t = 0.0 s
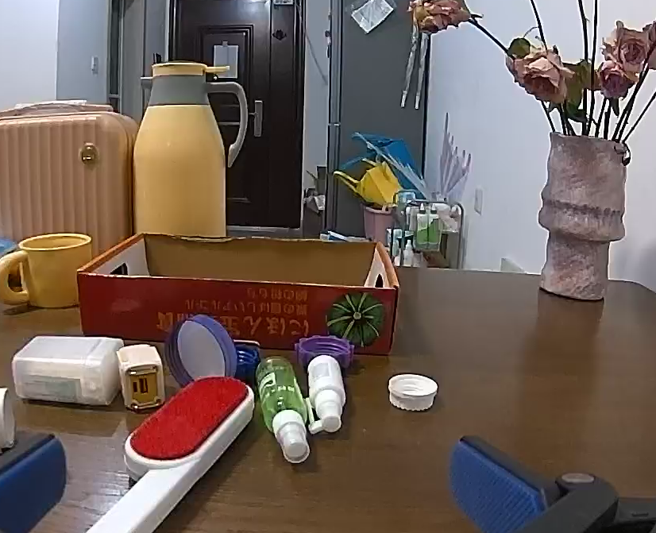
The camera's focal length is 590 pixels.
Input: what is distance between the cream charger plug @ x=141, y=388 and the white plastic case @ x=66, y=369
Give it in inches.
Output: 2.5
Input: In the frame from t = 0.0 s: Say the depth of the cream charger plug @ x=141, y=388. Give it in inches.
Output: 17.4
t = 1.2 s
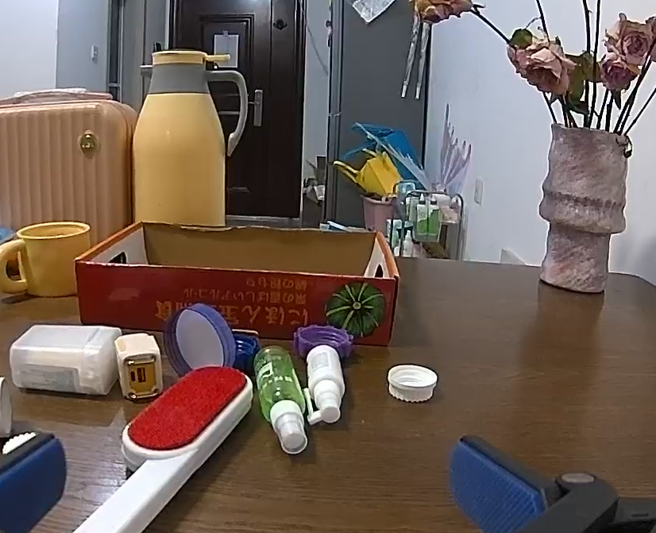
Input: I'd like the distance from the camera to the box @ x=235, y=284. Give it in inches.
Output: 22.3
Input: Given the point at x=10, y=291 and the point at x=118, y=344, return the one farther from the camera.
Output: point at x=10, y=291
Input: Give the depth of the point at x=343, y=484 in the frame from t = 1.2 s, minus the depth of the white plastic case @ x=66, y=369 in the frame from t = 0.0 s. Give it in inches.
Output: -2.8
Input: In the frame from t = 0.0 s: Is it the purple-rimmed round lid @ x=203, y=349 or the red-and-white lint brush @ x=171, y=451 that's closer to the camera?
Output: red-and-white lint brush
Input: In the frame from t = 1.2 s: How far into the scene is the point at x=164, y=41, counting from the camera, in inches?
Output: 184.3
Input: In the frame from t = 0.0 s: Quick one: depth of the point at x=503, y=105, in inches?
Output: 75.6
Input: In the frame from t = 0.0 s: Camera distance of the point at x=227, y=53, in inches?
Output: 189.9
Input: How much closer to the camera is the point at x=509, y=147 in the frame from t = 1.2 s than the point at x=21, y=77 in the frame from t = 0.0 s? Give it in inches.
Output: 35.3
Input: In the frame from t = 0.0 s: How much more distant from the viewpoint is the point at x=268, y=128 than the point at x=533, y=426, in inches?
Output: 177.3
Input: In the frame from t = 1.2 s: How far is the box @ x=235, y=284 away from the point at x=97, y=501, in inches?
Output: 11.2
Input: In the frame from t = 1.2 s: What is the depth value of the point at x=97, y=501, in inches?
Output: 12.4
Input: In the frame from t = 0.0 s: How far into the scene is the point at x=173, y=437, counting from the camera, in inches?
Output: 14.1
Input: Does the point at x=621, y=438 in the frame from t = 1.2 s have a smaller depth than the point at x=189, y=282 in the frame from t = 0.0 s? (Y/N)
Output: Y.
